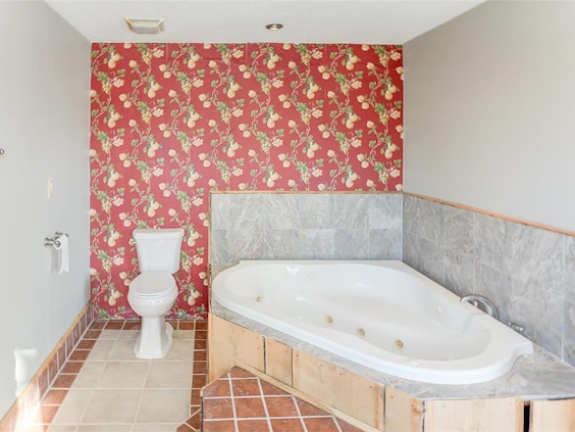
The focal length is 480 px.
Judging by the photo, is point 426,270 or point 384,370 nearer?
point 384,370

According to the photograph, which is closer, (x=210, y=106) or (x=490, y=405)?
(x=490, y=405)

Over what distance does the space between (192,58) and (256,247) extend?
160 centimetres

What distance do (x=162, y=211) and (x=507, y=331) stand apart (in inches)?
105

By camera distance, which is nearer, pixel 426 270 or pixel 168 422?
pixel 168 422

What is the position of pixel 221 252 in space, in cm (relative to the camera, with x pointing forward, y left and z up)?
(393, 54, -30)

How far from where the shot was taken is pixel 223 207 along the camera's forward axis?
12.9 ft

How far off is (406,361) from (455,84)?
191 cm

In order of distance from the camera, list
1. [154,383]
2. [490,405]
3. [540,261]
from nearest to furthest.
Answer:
[490,405]
[540,261]
[154,383]

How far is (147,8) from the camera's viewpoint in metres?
2.97

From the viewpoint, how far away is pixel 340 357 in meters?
2.19

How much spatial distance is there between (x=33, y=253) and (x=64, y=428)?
0.94 meters

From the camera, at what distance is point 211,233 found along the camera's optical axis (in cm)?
392

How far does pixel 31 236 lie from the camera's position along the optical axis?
2622 millimetres

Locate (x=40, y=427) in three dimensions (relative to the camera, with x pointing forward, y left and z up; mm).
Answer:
(2483, 1287, -1099)

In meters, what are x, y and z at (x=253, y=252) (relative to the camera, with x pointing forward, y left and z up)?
(3.95, 0.28, -0.30)

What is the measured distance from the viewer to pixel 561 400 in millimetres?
1898

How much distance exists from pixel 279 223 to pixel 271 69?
4.06 ft

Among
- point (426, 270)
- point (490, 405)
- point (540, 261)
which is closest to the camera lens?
point (490, 405)

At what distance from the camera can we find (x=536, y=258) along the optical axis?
2374 millimetres

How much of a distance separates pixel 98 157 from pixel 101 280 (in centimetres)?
100

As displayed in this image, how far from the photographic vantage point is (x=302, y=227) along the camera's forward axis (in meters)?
3.97

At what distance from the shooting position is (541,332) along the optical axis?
2.35 m
